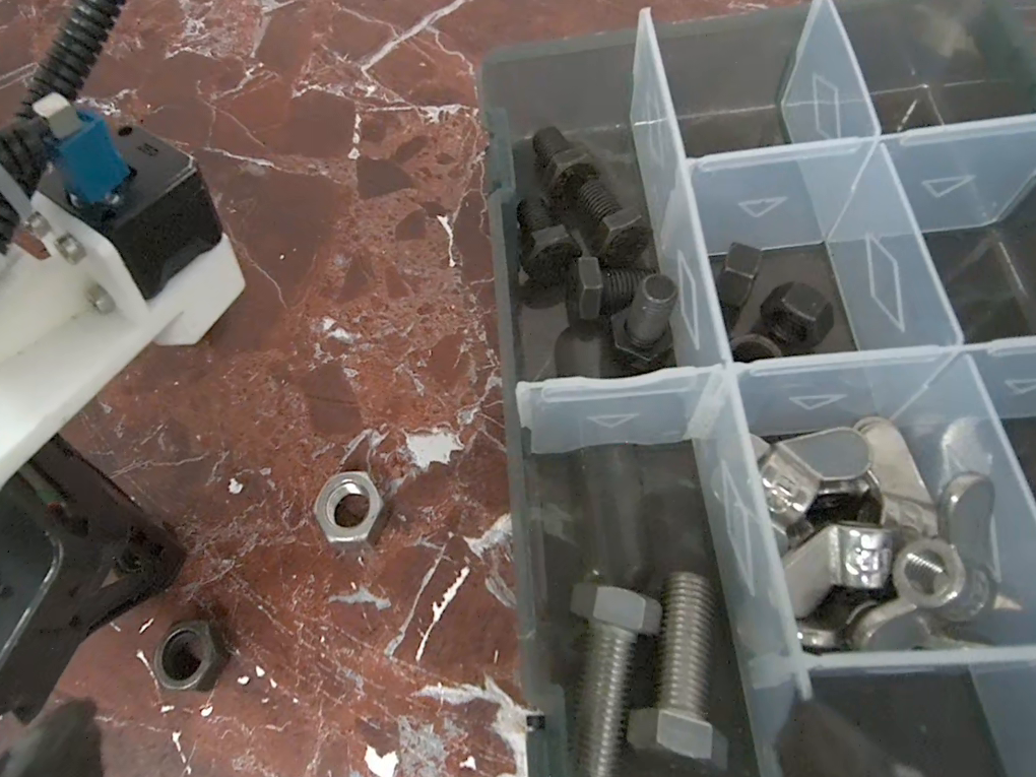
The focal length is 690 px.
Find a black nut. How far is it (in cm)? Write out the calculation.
Pixel: (190, 658)
Endpoints: (175, 690), (207, 620)
Size in the image = sqrt((207 - 175)^2 + (690 - 620)^2) = 77 px
Actual size ≈ 2.5 cm
Distance from the camera = focal length * actual size / size in the image = 690 * 2.5 / 77 = 22.4 cm
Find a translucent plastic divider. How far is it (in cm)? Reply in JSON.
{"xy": [969, 168], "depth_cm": 23.7}
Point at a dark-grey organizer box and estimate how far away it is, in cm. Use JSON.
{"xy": [860, 133], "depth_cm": 23.7}
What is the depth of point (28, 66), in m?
0.407
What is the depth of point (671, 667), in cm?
20.2
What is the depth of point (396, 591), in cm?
24.1
